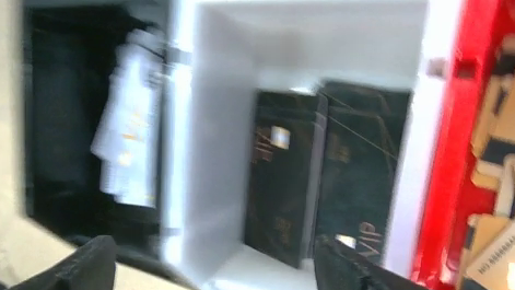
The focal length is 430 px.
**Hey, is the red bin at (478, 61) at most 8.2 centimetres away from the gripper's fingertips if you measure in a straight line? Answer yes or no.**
No

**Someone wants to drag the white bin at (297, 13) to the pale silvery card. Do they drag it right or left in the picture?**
left

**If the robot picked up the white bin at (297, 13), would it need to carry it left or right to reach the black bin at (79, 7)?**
left

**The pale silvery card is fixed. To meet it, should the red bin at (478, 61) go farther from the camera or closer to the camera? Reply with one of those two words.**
farther

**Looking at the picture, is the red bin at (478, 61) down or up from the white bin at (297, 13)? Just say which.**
down

